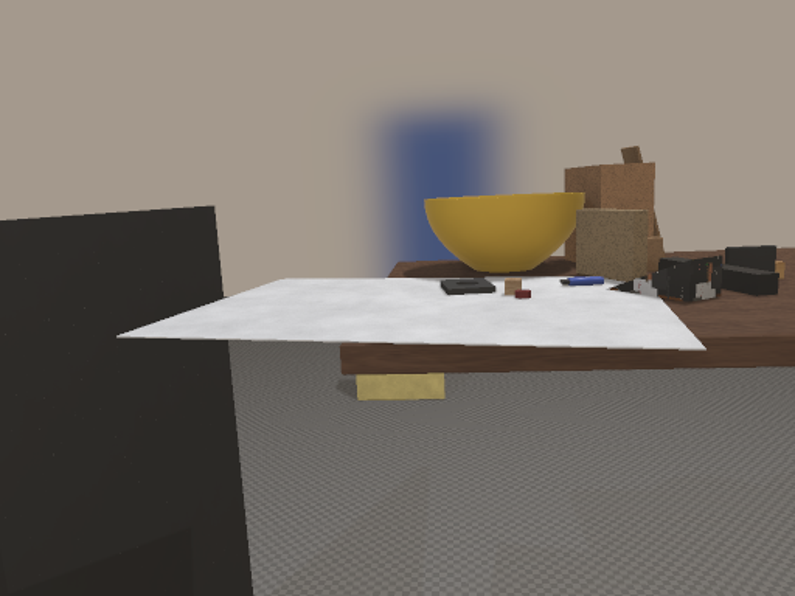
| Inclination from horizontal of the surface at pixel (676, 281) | 90 degrees |
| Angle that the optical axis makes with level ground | 10 degrees |
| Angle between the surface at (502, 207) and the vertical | 7 degrees |
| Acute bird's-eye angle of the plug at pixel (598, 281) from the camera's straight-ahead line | 90 degrees |
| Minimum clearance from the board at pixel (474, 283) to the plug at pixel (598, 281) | 8.7 centimetres |
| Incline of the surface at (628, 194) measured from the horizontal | 90 degrees |
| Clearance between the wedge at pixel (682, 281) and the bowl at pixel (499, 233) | 14.5 centimetres |
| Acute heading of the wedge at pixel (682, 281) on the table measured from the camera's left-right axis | 62 degrees |
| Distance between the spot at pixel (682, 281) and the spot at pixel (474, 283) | 24.4 centimetres |
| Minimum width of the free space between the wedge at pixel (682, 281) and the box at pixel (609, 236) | 0.7 centimetres |
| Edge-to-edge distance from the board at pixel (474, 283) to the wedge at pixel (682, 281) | 13.0 centimetres |
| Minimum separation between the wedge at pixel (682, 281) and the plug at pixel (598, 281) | 2.3 centimetres |
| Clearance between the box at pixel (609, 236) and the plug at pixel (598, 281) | 3.0 centimetres |
